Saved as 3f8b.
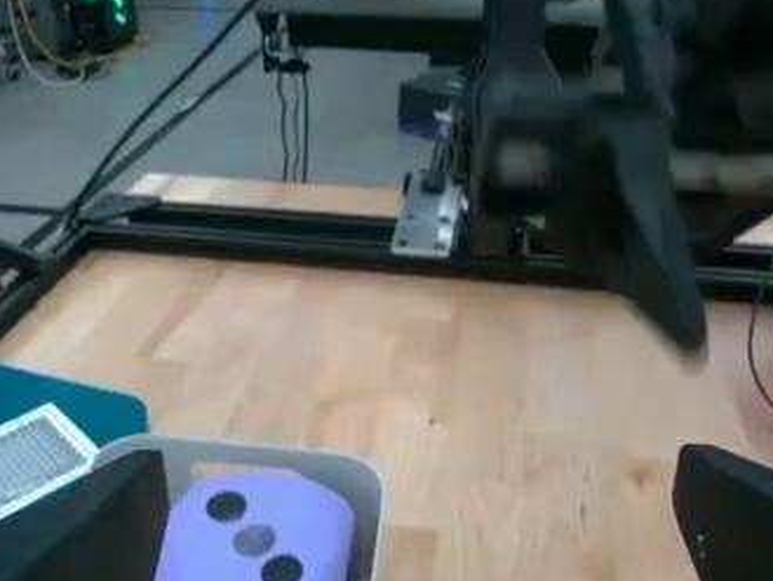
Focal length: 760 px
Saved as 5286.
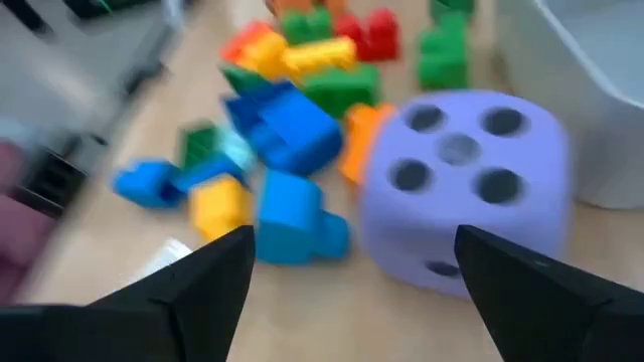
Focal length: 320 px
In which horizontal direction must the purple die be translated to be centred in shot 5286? Left.
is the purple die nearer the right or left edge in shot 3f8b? Left.
